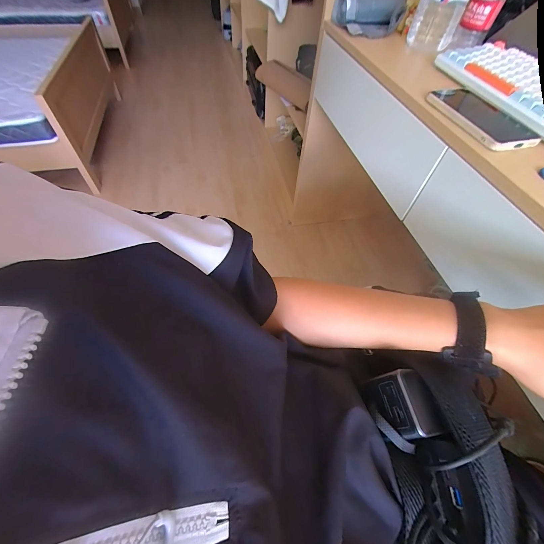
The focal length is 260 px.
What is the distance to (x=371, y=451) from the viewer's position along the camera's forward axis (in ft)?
0.716

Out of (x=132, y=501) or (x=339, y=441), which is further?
(x=339, y=441)

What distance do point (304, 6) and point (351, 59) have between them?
36.07 inches

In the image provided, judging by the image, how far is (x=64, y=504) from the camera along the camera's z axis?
104 millimetres

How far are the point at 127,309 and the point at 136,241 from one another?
5.3cm

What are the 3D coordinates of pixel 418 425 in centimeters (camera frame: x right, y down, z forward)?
(12.0, 12.6, 21.9)

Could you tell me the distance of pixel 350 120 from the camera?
933 mm

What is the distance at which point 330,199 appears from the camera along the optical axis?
4.176 feet

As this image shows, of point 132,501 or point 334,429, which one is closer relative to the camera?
point 132,501

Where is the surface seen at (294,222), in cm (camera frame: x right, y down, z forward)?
(11.4, -26.0, 135.1)

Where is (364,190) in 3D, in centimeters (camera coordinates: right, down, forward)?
(43.1, -38.2, 121.9)

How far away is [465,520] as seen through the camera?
8.39 inches

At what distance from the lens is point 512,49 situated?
492 millimetres

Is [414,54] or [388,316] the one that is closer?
[388,316]

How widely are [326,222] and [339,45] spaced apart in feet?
2.479

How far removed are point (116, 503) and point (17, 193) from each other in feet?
0.586

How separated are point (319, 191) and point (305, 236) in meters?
0.237

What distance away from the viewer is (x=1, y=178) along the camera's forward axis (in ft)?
0.530

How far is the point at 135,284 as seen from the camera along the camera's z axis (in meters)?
0.172

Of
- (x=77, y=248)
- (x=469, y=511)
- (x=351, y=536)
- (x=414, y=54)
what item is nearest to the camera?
(x=77, y=248)

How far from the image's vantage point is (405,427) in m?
0.223

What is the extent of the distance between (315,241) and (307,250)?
61 mm

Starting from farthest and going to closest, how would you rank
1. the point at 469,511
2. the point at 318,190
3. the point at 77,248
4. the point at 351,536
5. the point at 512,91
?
the point at 318,190 → the point at 512,91 → the point at 469,511 → the point at 351,536 → the point at 77,248
